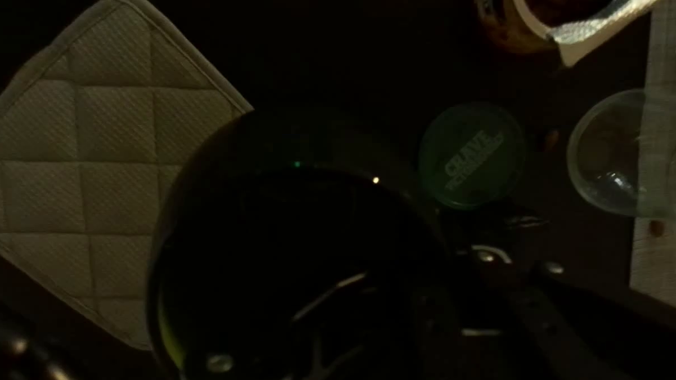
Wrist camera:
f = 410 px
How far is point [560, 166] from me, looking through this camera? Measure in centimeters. 34.0 cm.
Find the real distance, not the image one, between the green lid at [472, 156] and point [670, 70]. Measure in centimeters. 17.2 cm.
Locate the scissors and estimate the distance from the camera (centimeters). I can't spot any scissors.
